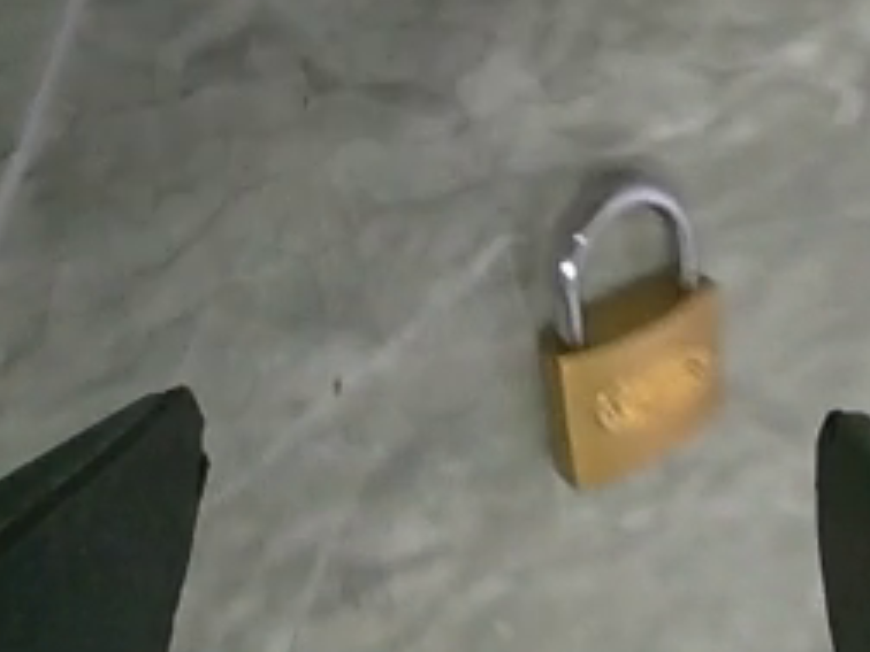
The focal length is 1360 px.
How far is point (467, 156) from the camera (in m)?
0.222
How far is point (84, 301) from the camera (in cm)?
19.2
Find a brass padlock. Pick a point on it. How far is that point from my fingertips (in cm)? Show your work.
Where the fingertips would meet: pixel (508, 431), depth ~ 14.9 cm
Brass padlock: pixel (630, 357), depth ~ 24.8 cm
Forward = object depth - fingertip depth = 24.8 - 14.9 = 9.9 cm
Right of the fingertips ~ 1.8 cm
Down from the fingertips ~ -0.2 cm
Total distance = sqrt(forward**2 + right**2 + down**2) = sqrt(9.9**2 + 1.8**2 + (-0.2)**2) = 10.1 cm
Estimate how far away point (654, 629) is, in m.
0.306
